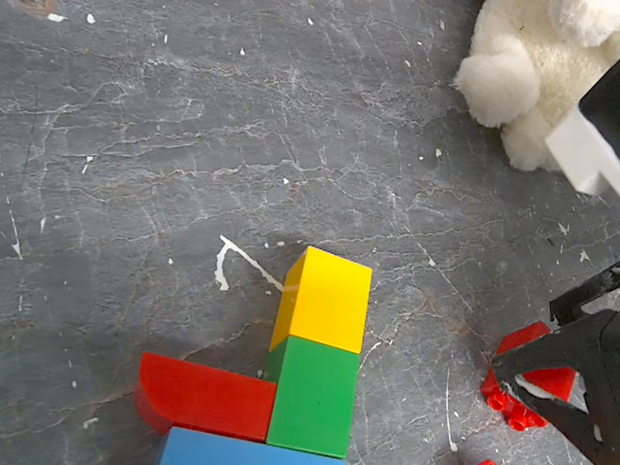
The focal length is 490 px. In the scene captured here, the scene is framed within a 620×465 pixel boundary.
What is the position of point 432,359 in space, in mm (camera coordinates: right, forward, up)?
(67, 251, -63)

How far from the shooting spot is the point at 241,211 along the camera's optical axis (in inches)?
9.82

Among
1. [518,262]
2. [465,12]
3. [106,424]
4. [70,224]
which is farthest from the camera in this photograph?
[465,12]

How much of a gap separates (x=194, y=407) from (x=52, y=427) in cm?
5.2

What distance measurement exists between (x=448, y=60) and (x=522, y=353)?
9.01 inches

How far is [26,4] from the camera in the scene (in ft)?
0.846

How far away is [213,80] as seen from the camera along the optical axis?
277 mm

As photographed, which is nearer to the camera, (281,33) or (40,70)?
(40,70)

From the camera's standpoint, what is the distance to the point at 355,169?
28.5 cm

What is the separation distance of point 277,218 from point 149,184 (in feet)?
0.193

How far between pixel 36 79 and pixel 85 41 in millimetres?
31

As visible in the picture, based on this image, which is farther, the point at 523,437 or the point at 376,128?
the point at 376,128

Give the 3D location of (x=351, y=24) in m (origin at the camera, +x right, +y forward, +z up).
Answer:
(0.031, 0.336, 0.133)

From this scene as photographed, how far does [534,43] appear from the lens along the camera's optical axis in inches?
12.37

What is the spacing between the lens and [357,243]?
0.869 ft

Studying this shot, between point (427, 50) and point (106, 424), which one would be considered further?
point (427, 50)

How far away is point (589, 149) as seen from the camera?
16.2 cm

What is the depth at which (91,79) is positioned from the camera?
253mm

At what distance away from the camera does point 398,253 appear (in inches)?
10.70

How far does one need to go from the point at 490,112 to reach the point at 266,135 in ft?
0.471

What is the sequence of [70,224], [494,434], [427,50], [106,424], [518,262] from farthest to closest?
[427,50], [518,262], [494,434], [70,224], [106,424]

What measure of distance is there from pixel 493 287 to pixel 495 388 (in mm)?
61

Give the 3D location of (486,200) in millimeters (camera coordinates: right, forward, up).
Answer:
(120, 313, 21)
